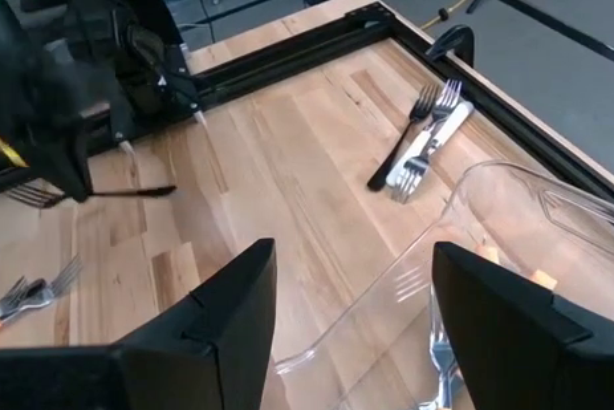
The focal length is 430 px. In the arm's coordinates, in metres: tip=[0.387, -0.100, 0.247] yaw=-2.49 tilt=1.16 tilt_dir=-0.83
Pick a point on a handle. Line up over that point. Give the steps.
Handle: at (377, 181)
Going straight down, the gripper lands: below the picture
Error right in the picture ≈ -0.002 m
Error up in the picture ≈ 0.266 m
Picture right, in the arm's axes = (cos(yaw), sin(yaw)) = (cos(-2.49), sin(-2.49)) = (-0.795, -0.606)
Picture up, in the arm's axes = (-sin(yaw), cos(yaw)) = (0.606, -0.795)
Move = error right × picture right + error up × picture up = -0.002 × (-0.795, -0.606) + 0.266 × (0.606, -0.795) = (0.163, -0.210) m
New position = tip + move = (0.387, -0.100) + (0.163, -0.210) = (0.550, -0.310) m
Distance to move = √(0.163² + (-0.210)²) = 0.266 m
Lined up already (within 0.02 m)? 0.266 ≥ 0.02, so no
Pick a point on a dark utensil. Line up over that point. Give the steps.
Dark utensil: at (425, 104)
Going straight down, the gripper lands: below the picture
Error right in the picture ≈ 0.067 m
Error up in the picture ≈ 0.380 m
Picture right, in the arm's axes = (cos(yaw), sin(yaw)) = (cos(-2.49), sin(-2.49)) = (-0.795, -0.606)
Picture up, in the arm's axes = (-sin(yaw), cos(yaw)) = (0.606, -0.795)
Move = error right × picture right + error up × picture up = 0.067 × (-0.795, -0.606) + 0.380 × (0.606, -0.795) = (0.177, -0.343) m
New position = tip + move = (0.387, -0.100) + (0.177, -0.343) = (0.564, -0.443) m
Distance to move = √(0.177² + (-0.343)²) = 0.386 m
Lined up already (within 0.02 m)? 0.386 ≥ 0.02, so no
